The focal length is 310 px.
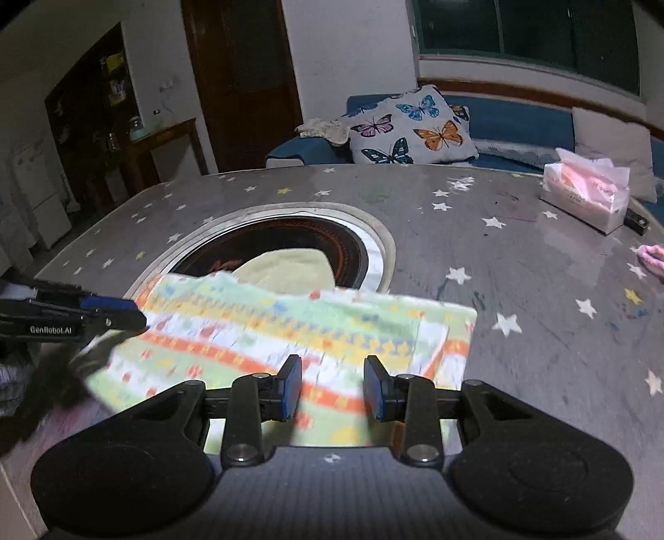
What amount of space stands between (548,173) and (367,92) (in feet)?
5.701

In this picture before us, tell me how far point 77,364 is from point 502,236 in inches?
18.32

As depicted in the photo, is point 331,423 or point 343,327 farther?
point 343,327

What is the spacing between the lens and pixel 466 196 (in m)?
0.390

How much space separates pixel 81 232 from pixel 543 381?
4.398 metres

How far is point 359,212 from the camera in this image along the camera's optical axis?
38.5 cm

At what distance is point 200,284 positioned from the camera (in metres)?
0.273

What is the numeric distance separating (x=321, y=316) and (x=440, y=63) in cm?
240.0

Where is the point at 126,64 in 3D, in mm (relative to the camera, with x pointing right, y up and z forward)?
(-2000, 2157, 1865)

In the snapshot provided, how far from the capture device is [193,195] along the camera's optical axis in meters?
0.575

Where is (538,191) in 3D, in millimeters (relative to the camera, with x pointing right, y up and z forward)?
(323, 152, 391)

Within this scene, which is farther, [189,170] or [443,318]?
[189,170]

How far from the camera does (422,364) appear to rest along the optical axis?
182 mm

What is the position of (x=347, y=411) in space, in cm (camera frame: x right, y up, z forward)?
(0.8, -6.9, 16.4)

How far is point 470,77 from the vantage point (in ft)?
5.620

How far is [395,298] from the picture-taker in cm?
24.2

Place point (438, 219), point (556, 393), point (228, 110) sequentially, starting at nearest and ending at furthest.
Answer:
1. point (556, 393)
2. point (438, 219)
3. point (228, 110)

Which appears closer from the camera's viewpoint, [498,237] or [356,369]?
[356,369]

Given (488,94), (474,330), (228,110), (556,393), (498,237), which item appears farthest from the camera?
(228,110)

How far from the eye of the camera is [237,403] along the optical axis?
0.078 m

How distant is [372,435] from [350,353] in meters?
0.060

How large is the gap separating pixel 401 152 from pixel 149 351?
141.4 cm

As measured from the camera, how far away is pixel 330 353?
0.198 meters
